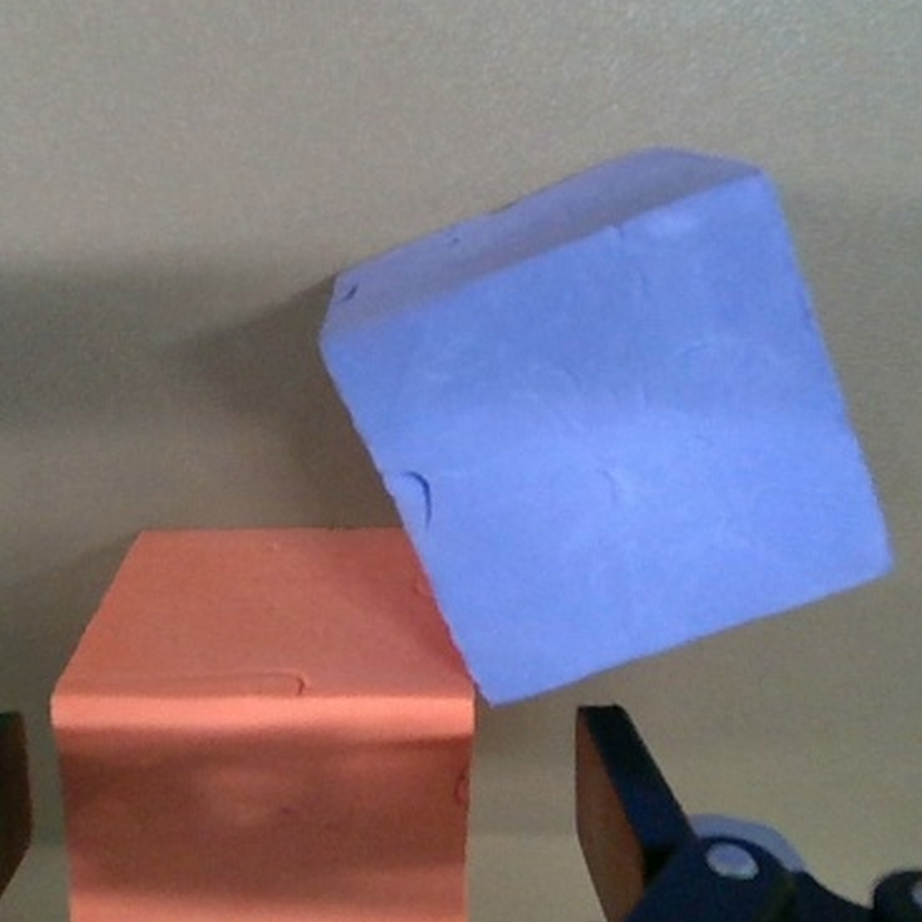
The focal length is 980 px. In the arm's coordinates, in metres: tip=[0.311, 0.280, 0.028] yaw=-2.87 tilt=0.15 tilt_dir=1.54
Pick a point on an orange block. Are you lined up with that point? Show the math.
Orange block: pixel (265, 697)
Going straight down, the gripper lands at: (303, 729)
Error right in the picture ≈ -0.003 m
Error up in the picture ≈ 0.020 m
Picture right, in the arm's axes = (cos(yaw), sin(yaw)) = (cos(-2.87), sin(-2.87)) = (-0.963, -0.268)
Picture up, in the arm's axes = (-sin(yaw), cos(yaw)) = (0.268, -0.963)
Move = error right * picture right + error up * picture up = -0.003 * (-0.963, -0.268) + 0.020 * (0.268, -0.963) = (0.008, -0.018) m
New position = tip + move = (0.311, 0.280) + (0.008, -0.018) = (0.319, 0.262) m
Distance to move = sqrt(0.008^2 + (-0.018)^2) = 0.01970 m
Lined up (within 0.02 m)? 0.01970 < 0.02, so yes
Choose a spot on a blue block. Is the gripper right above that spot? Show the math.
Blue block: pixel (581, 373)
Going straight down, the gripper lands at: (303, 729)
Error right in the picture ≈ 0.039 m
Error up in the picture ≈ 0.068 m
Picture right, in the arm's axes = (cos(yaw), sin(yaw)) = (cos(-2.87), sin(-2.87)) = (-0.963, -0.268)
Picture up, in the arm's axes = (-sin(yaw), cos(yaw)) = (0.268, -0.963)
Move = error right * picture right + error up * picture up = 0.039 * (-0.963, -0.268) + 0.068 * (0.268, -0.963) = (-0.019, -0.076) m
New position = tip + move = (0.311, 0.280) + (-0.019, -0.076) = (0.292, 0.204) m
Distance to move = sqrt((-0.019)^2 + (-0.076)^2) = 0.078 m
Lined up (within 0.02 m)? 0.078 >= 0.02, so no
